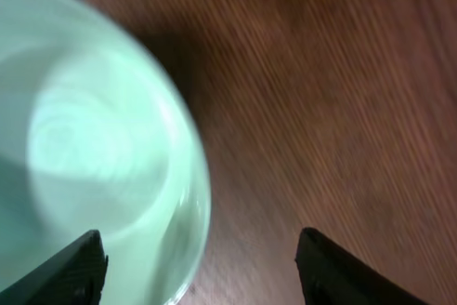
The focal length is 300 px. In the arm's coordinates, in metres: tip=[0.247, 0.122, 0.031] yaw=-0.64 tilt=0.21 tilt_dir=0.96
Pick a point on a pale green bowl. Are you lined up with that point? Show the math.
Pale green bowl: pixel (46, 138)
Spot straight below the gripper: (202, 191)
Error right in the picture ≈ -0.067 m
Error up in the picture ≈ 0.024 m
Picture right, in the arm's axes = (cos(yaw), sin(yaw)) = (cos(-0.64), sin(-0.64)) = (0.802, -0.597)
Picture up, in the arm's axes = (-sin(yaw), cos(yaw)) = (0.597, 0.802)
Move = error right × picture right + error up × picture up = -0.067 × (0.802, -0.597) + 0.024 × (0.597, 0.802) = (-0.039, 0.059) m
Target = tip + move = (0.247, 0.122) + (-0.039, 0.059) = (0.208, 0.181) m
Length of the move = √((-0.039)² + 0.059²) = 0.071 m
Lined up (within 0.02 m)? 0.071 ≥ 0.02, so no
